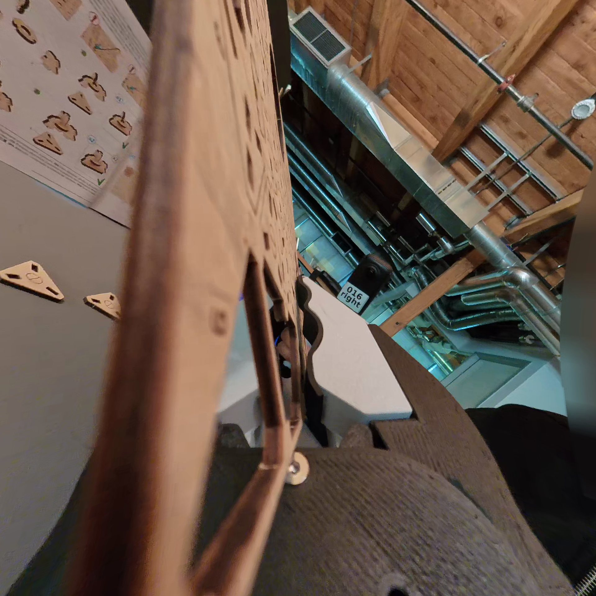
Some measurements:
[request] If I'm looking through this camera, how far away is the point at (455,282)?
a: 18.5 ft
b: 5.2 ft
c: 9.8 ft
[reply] c
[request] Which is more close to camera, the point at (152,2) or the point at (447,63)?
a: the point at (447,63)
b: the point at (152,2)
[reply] b
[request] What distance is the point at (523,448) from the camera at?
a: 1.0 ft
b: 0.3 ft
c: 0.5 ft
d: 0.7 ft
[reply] a
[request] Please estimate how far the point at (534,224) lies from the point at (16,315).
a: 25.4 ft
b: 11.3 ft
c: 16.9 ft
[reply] b
